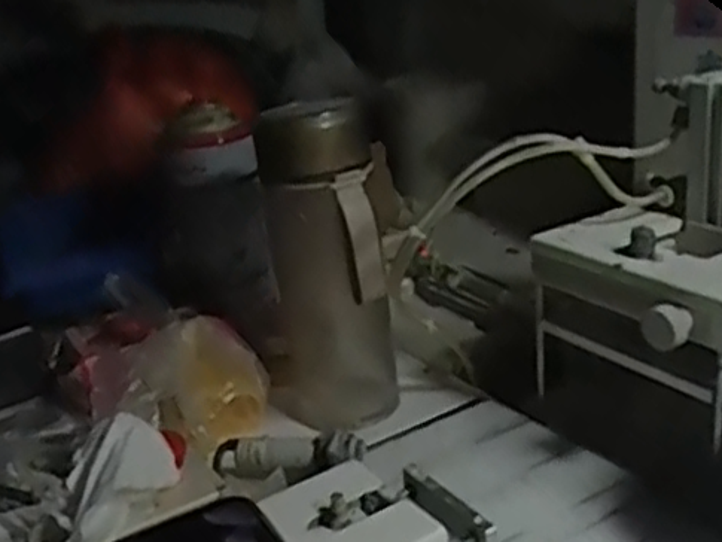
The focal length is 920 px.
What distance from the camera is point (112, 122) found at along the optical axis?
800 mm

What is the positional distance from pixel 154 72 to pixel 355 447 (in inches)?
16.67

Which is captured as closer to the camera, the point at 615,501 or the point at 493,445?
the point at 615,501

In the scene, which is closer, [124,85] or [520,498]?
[520,498]

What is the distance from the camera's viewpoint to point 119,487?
1.321 ft

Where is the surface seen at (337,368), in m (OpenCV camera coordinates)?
(-0.016, 0.064, 0.599)

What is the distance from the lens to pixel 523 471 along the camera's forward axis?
1.587 feet

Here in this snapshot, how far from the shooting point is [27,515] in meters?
0.420

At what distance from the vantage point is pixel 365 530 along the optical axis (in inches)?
15.50

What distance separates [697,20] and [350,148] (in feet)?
0.719

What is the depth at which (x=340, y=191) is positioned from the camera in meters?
0.505

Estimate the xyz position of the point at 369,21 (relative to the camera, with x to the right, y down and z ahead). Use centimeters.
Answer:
(1.2, -34.9, 128.7)

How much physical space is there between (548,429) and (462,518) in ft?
0.395

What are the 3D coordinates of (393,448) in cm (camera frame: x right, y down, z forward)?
(1.9, 10.5, 54.2)

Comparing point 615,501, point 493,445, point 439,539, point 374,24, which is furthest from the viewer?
point 374,24

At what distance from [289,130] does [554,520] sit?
246 mm

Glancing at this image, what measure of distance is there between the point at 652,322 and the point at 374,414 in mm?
216

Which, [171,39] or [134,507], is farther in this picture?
[171,39]

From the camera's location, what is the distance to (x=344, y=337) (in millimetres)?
567

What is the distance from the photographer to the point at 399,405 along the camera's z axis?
0.594 meters

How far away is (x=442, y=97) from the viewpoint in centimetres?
90.9

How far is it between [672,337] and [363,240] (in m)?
0.177

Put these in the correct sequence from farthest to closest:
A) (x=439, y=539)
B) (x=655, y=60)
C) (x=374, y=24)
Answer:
(x=374, y=24) > (x=655, y=60) > (x=439, y=539)
